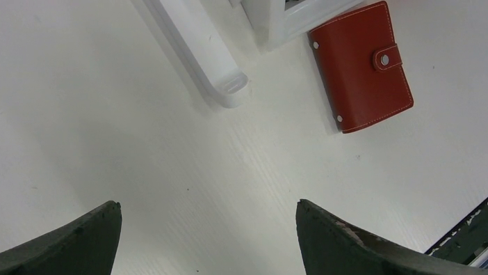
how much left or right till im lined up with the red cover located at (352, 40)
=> Right: 13.0 cm.
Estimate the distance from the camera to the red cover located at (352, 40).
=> 26.8 cm.
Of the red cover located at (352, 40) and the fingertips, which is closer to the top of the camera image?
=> The red cover located at (352, 40).
